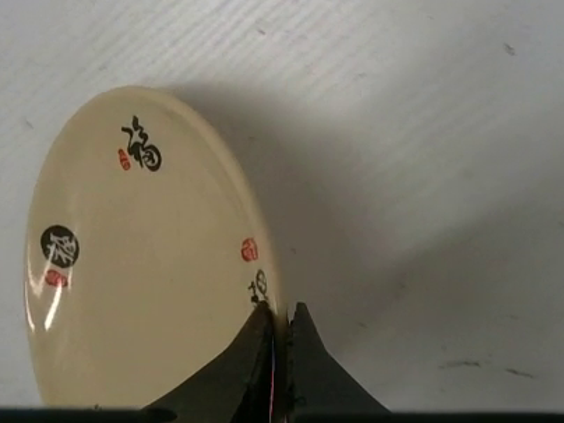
depth of the cream-tan plate at x=133, y=249 ... 19.2 cm.
